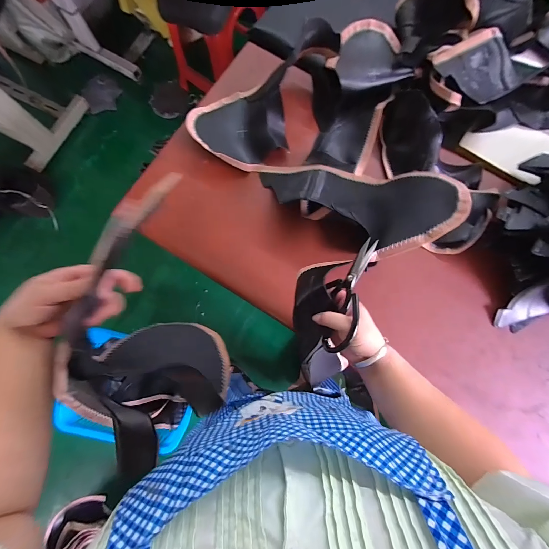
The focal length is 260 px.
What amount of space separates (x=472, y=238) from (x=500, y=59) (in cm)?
39.3

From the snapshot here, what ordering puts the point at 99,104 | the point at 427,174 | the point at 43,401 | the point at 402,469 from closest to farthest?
the point at 402,469 → the point at 43,401 → the point at 427,174 → the point at 99,104

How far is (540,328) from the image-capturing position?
54.3cm

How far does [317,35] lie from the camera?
0.547 meters

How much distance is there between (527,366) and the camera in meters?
0.530

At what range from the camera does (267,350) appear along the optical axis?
127.8 centimetres

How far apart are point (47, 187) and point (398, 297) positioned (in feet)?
5.953

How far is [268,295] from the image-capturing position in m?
0.558

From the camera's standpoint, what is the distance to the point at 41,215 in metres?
1.434

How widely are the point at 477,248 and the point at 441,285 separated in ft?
0.337

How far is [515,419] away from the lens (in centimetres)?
51.1

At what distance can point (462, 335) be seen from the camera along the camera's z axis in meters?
0.542

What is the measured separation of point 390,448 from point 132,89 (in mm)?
2091

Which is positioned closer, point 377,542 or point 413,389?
point 377,542

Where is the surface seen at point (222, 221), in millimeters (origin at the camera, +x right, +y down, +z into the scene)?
(-111, -114, 567)

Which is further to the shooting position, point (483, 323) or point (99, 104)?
point (99, 104)

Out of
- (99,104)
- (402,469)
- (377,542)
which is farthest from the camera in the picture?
(99,104)

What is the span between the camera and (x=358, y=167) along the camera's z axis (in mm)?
593

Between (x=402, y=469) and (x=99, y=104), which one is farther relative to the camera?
(x=99, y=104)

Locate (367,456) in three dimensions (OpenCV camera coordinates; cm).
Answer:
(6.8, 13.4, 19.4)

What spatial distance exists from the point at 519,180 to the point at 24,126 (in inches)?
78.12

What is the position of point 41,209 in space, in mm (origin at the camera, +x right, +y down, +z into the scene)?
(-1249, -350, 1416)

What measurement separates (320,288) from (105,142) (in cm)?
172.9
